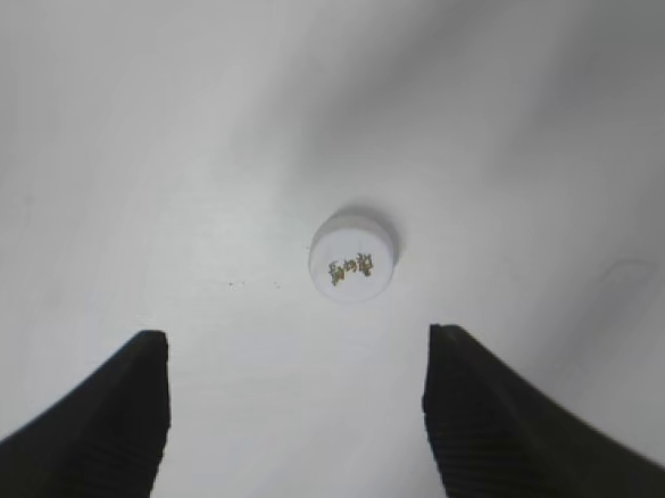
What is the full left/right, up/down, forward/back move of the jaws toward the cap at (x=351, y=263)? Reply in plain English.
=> Approximately 1 in to the right, 0 in up and 2 in forward.
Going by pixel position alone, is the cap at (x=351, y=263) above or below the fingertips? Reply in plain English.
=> In the picture, the cap at (x=351, y=263) is above the fingertips.
